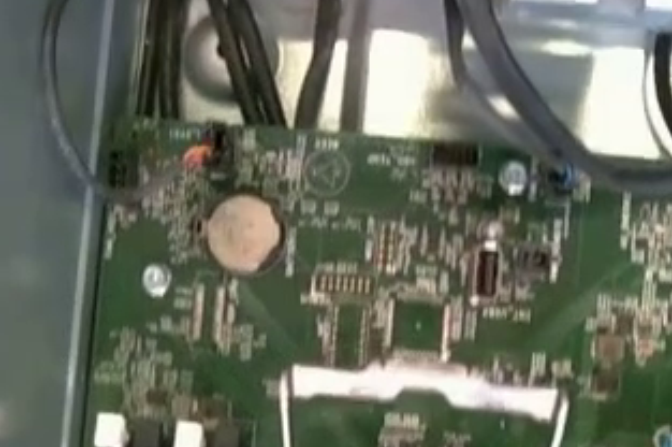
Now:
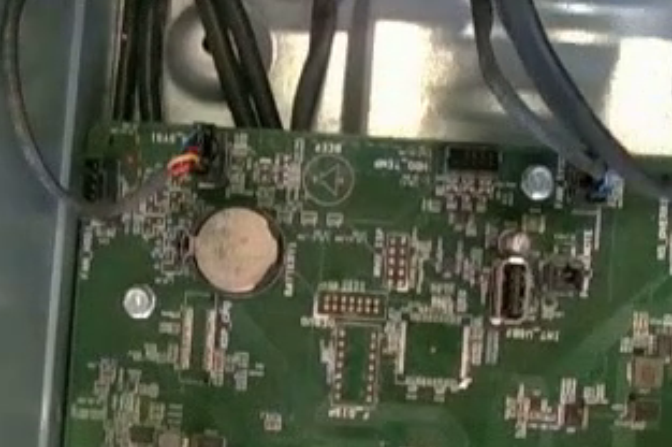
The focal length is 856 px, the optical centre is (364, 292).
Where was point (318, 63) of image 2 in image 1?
[320, 68]
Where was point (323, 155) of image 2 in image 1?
[322, 151]
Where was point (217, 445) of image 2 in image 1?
[224, 408]
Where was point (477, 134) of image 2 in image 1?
[460, 133]
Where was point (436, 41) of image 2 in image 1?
[427, 50]
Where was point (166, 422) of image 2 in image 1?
[178, 387]
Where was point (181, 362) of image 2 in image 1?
[192, 333]
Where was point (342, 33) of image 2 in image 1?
[343, 41]
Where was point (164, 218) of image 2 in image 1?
[179, 204]
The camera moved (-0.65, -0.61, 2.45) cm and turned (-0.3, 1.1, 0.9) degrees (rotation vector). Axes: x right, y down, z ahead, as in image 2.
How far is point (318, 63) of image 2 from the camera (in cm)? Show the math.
In image 1: (320, 68)
Lens distortion: small
With the camera's turn undone = (320, 68) rotated by (0.3, -1.1, -0.9) degrees = (300, 64)
Disparity in x = 300 - 318 = -18 px
Pixels from centre = 300 - 364 = -64 px
Depth = (focal length * move right - pixels from centre * move ahead) / disparity = (856 * (-0.65) - (-64) * 2.45) / (-18) = (-556.4 - (-156.8)) / (-18) = -399.6 / (-18) = 22.2 cm
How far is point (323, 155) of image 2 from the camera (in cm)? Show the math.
In image 1: (322, 151)
Lens distortion: small
With the camera's turn undone = (322, 151) rotated by (0.3, -1.1, -0.9) degrees = (303, 147)
Disparity in x = 303 - 323 = -20 px
Pixels from centre = 303 - 364 = -61 px
Depth = (focal length * move right - pixels from centre * move ahead) / disparity = (856 * (-0.65) - (-61) * 2.45) / (-20) = (-556.4 - (-149.45)) / (-20) = -406.95 / (-20) = 20.3 cm
